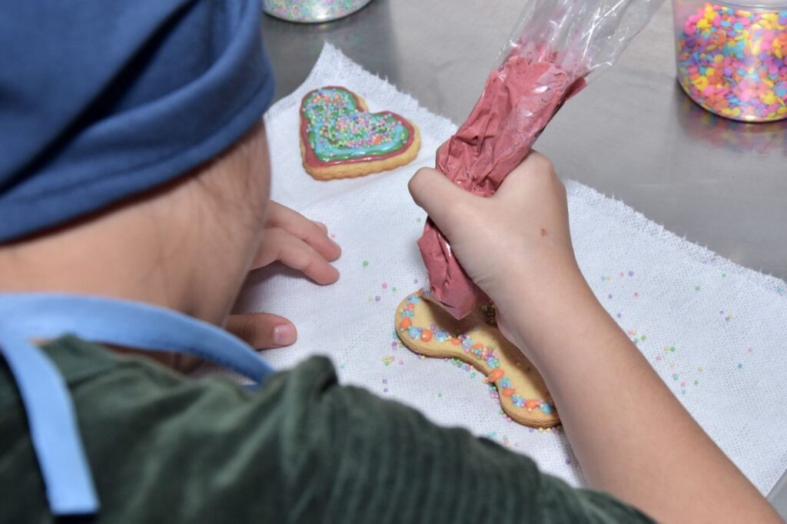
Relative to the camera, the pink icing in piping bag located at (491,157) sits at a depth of 0.640 m.
